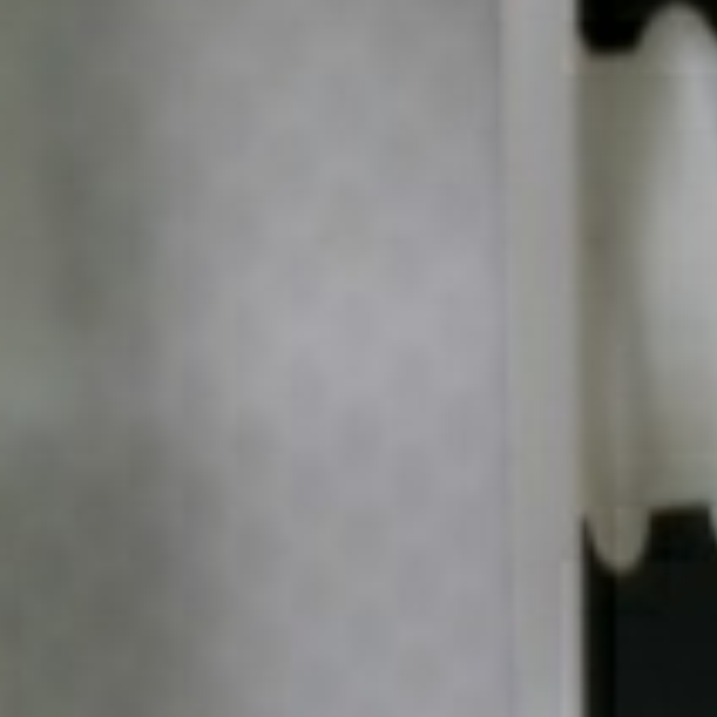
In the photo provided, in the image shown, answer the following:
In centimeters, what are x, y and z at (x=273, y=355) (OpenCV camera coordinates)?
(-0.9, 0.0, 11.7)

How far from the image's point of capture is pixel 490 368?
114 mm

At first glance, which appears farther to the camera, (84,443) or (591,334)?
(84,443)

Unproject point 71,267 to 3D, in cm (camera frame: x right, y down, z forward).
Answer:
(-2.9, -0.5, 11.7)

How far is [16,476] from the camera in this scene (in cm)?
12.2

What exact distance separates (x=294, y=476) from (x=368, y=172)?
0.021 m

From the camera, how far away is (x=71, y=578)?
4.86 inches

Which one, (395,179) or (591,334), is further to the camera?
(395,179)

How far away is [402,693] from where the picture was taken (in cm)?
12.2

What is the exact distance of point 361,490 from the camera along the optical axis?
0.118 meters

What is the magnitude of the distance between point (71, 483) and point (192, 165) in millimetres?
24

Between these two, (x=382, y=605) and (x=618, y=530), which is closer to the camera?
(x=618, y=530)

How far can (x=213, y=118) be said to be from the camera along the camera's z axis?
0.370 ft

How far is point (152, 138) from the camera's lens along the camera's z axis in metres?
0.114

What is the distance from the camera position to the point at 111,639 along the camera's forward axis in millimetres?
124

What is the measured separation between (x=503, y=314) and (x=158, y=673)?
0.045 meters

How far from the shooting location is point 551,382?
6.9cm

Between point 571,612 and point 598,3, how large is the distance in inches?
1.89

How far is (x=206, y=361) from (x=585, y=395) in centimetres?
5.3

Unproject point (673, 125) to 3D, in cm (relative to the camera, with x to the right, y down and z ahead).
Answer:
(2.3, -1.0, 7.5)
